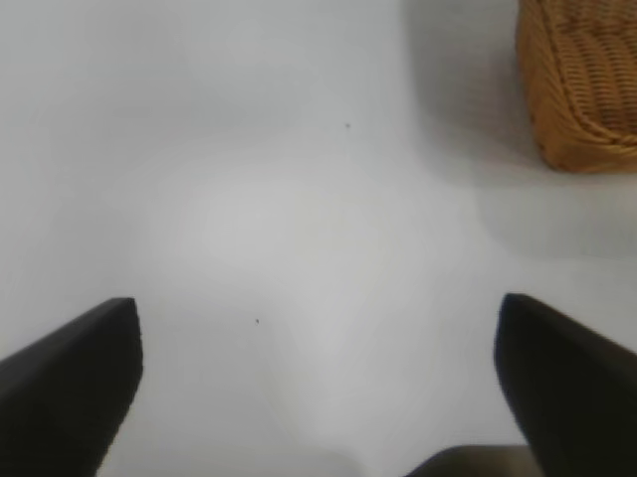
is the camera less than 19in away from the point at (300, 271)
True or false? True.
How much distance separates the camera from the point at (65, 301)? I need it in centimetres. 33.2cm.
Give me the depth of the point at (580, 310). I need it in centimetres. 35.3cm.
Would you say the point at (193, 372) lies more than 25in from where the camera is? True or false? False.
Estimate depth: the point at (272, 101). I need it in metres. 0.408m.
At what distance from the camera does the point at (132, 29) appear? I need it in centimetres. 42.8cm.
